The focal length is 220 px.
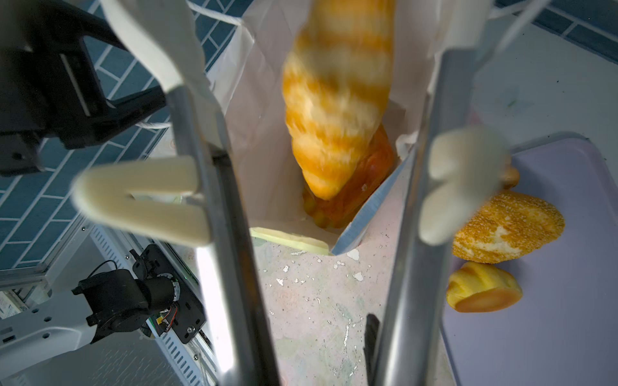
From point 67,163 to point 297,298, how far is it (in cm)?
53.7

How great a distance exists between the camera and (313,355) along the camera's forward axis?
0.375 metres

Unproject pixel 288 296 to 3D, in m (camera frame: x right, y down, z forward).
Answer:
(-0.047, 0.161, 0.396)

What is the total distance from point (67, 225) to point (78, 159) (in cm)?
18.7

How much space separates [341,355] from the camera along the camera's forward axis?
36.5 centimetres

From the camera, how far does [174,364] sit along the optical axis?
0.431m

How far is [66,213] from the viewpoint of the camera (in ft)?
1.671

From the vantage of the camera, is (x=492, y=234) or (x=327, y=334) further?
(x=327, y=334)

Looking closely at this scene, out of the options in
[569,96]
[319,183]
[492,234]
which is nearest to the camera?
[319,183]

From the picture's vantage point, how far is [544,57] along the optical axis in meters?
0.343

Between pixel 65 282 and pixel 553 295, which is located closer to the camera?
pixel 553 295

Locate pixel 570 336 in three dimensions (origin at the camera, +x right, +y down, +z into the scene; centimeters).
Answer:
(34.9, 17.1, 29.5)

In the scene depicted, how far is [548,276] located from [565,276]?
2.1cm

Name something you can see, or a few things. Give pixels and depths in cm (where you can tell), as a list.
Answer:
- orange bread (361,187)
- croissant (337,100): 13.9 cm

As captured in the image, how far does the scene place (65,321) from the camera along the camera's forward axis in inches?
10.48

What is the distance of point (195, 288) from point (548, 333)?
1.920 feet

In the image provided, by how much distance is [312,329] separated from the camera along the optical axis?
38.0cm

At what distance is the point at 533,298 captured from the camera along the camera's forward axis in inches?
12.18
